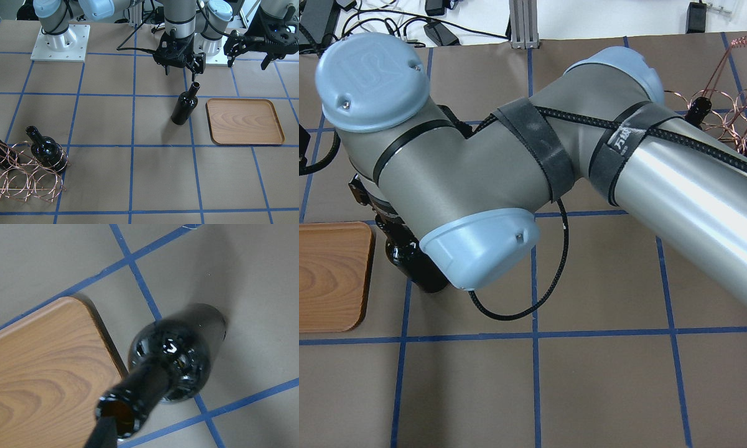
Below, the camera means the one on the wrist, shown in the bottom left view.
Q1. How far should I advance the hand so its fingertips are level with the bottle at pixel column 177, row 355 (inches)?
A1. 2.9 inches or so.

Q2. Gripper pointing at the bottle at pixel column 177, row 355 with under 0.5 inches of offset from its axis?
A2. no

